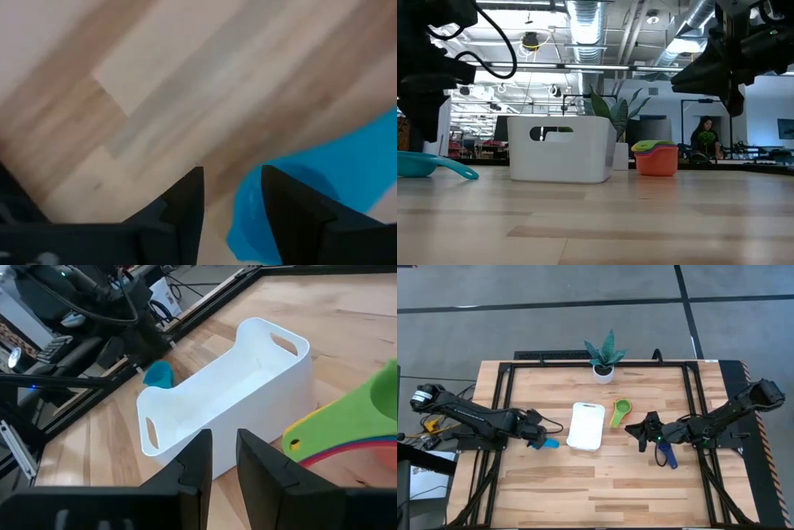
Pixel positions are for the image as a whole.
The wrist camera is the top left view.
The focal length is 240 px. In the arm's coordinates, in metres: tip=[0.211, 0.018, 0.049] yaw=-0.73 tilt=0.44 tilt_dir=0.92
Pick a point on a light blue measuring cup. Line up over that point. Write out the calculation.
Light blue measuring cup: pixel (325, 187)
Going straight down, the gripper lands at: (228, 170)
Offset right in the image ~ 0.049 m
Offset up in the image ~ -0.006 m
Image right, in the arm's axes = (cos(yaw), sin(yaw)) = (cos(-0.73), sin(-0.73)) = (0.745, -0.667)
Image up, in the arm's axes = (-sin(yaw), cos(yaw)) = (0.667, 0.745)
Move = offset right * image right + offset up * image up = 0.049 * (0.745, -0.667) + (-0.006) * (0.667, 0.745) = (0.033, -0.037) m
Goal = tip + move = (0.211, 0.018) + (0.033, -0.037) = (0.244, -0.019) m
Distance to move = sqrt(0.033**2 + (-0.037)**2) = 0.050 m
Lined up before moving (within 0.02 m)? 0.050 >= 0.02, so no
